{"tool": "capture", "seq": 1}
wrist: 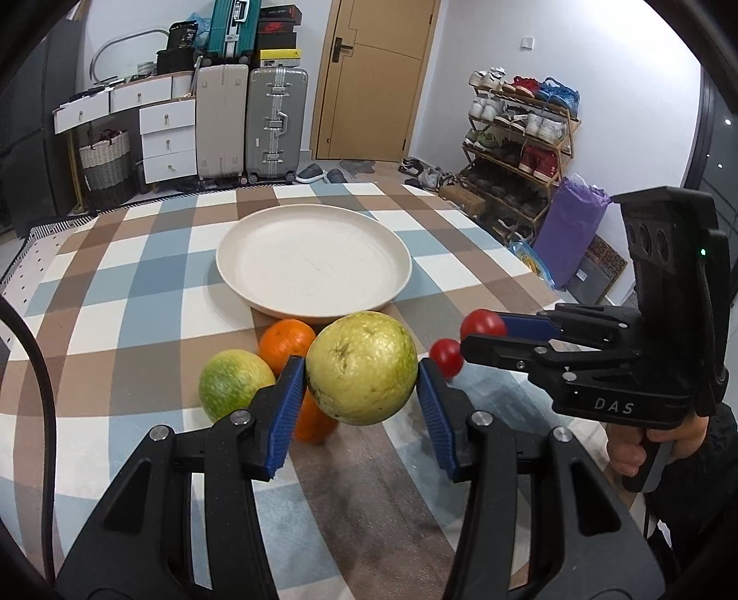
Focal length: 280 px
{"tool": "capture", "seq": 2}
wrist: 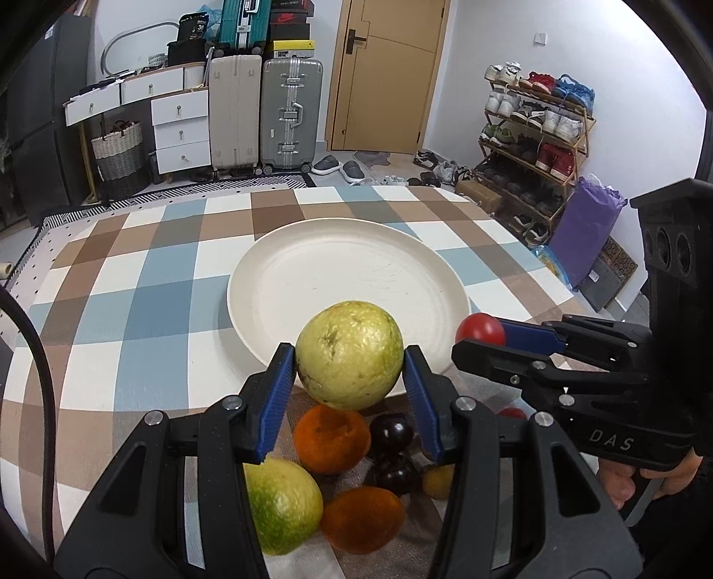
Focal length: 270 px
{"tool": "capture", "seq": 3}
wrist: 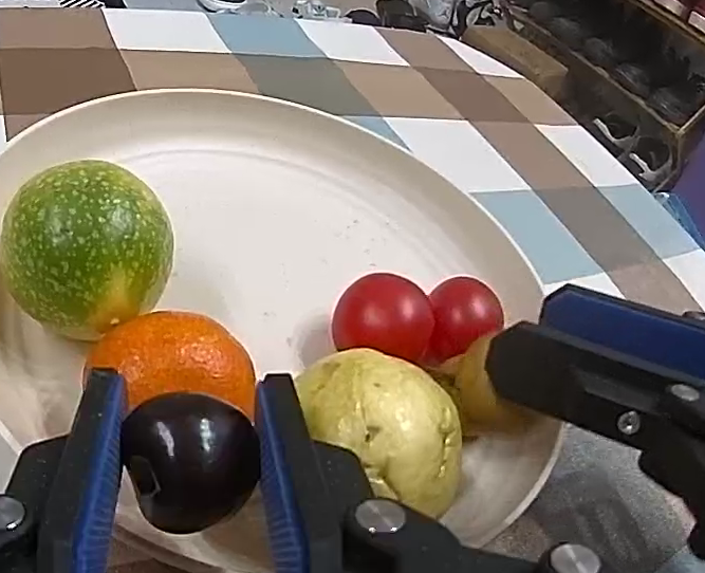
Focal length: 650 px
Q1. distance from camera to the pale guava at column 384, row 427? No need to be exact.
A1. approximately 0.15 metres

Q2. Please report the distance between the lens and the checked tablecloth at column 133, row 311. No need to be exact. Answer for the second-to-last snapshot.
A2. approximately 0.22 metres

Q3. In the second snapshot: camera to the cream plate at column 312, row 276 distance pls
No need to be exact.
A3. approximately 0.28 metres

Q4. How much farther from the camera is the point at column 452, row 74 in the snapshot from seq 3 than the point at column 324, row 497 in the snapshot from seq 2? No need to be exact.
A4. 0.35 metres

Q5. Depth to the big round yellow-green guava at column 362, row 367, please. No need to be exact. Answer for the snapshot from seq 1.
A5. approximately 0.10 metres

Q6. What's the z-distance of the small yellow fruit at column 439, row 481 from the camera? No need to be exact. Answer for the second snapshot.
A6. approximately 0.13 metres

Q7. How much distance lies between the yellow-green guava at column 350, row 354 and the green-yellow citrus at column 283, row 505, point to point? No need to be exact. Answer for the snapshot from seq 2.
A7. approximately 0.08 metres

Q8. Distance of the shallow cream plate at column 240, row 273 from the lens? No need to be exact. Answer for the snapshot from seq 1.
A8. approximately 0.30 metres

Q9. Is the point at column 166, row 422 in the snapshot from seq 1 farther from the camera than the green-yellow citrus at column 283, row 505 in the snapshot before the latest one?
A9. yes

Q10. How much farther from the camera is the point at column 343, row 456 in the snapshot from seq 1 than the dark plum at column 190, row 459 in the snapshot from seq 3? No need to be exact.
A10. 0.07 metres

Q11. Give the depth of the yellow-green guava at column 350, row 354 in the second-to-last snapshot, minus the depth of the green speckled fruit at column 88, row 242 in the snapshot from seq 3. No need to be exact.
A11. -0.07 metres

